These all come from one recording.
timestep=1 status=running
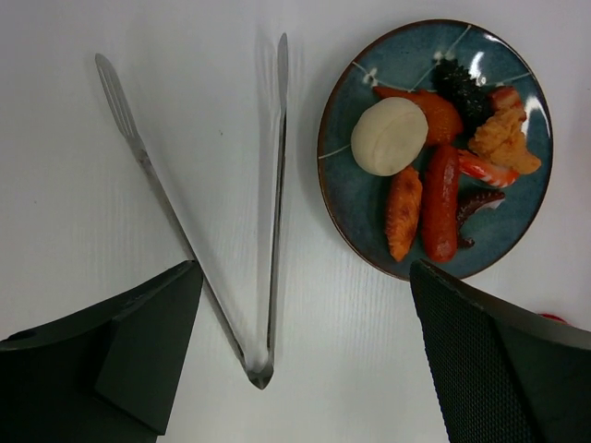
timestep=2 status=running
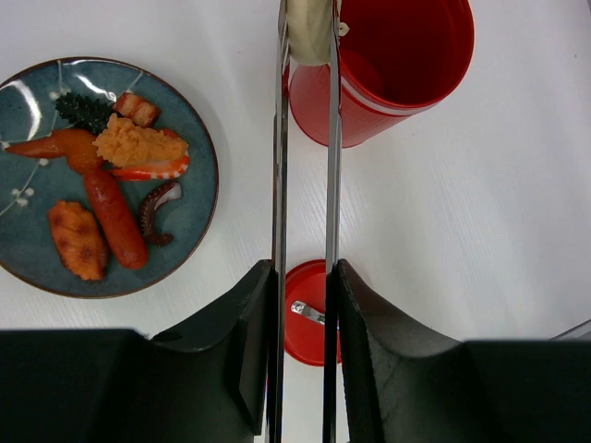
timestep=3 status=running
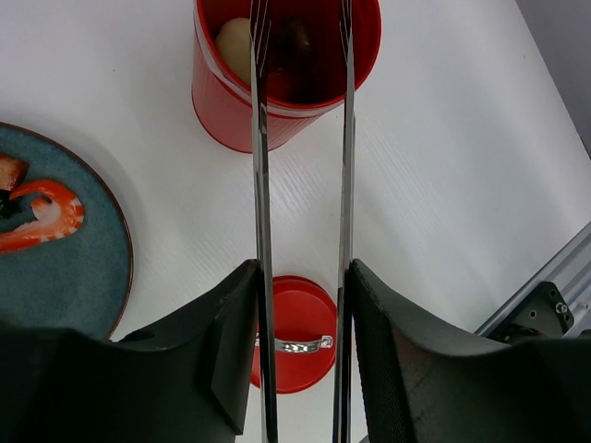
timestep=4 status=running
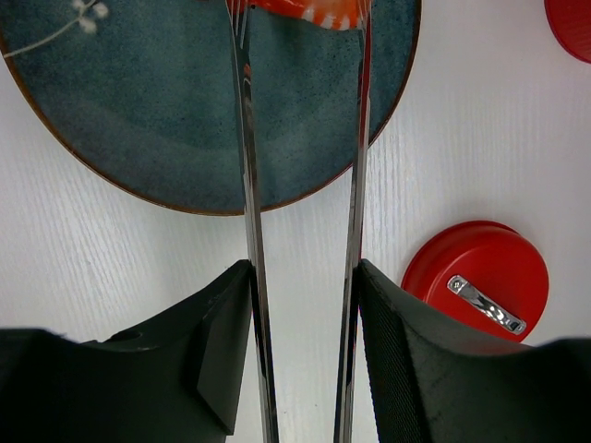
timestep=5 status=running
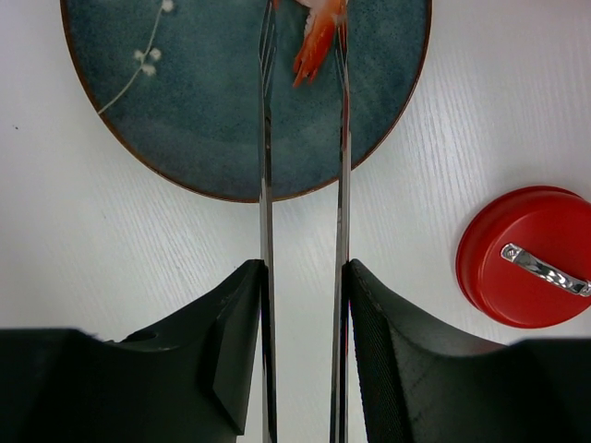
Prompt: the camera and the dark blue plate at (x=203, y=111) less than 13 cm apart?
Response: Nope

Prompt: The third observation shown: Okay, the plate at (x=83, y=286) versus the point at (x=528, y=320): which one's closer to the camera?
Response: The plate at (x=83, y=286)

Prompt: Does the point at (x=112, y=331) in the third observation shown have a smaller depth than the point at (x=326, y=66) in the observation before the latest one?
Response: Nope

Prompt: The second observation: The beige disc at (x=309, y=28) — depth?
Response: 15.2 cm

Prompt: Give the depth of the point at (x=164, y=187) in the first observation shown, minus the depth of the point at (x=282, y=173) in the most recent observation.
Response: 3.8 cm

